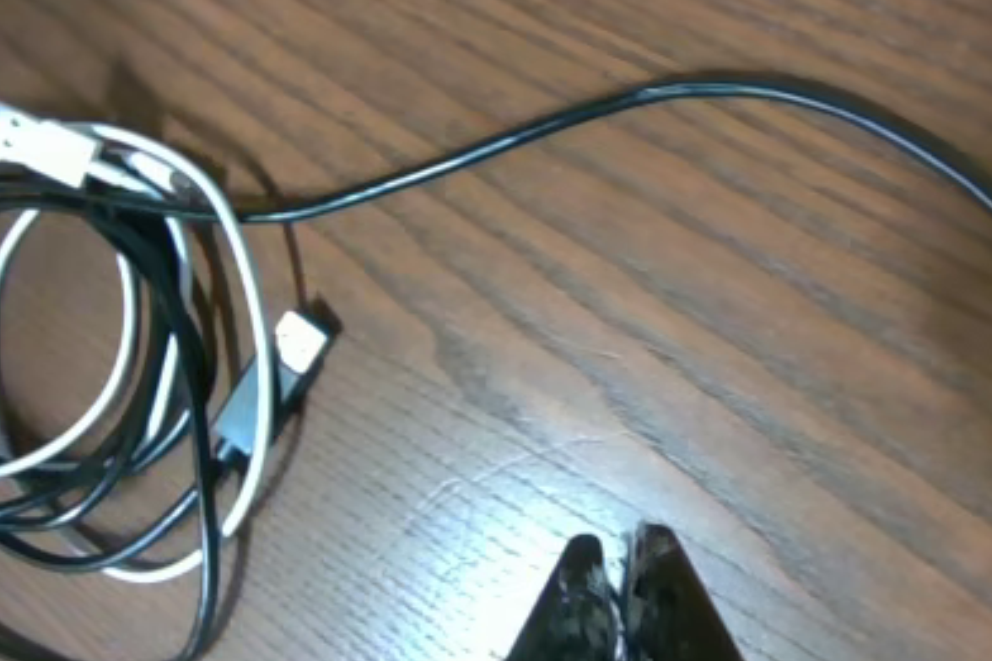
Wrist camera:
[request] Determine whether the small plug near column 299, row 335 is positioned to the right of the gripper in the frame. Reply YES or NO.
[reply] NO.
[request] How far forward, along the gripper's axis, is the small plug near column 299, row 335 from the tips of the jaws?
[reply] Something like 11.7 centimeters.
